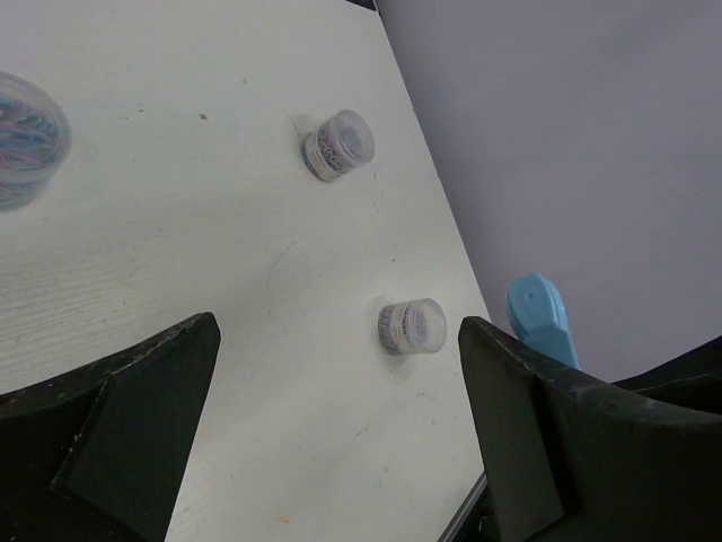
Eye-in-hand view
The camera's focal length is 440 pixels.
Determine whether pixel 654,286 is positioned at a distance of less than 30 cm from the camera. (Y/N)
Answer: N.
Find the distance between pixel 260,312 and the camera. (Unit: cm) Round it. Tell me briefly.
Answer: Seen from the camera, pixel 260,312 lies at a depth of 38 cm.
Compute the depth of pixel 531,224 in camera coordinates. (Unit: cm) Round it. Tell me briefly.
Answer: Relative to the camera, pixel 531,224 sits at a depth of 68 cm.
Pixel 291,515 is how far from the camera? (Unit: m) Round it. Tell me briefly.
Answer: Pixel 291,515 appears at a camera distance of 0.35 m.
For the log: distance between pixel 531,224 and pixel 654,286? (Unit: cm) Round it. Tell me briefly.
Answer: From pixel 531,224 to pixel 654,286 it is 19 cm.
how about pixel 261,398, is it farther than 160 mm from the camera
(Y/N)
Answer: Y.
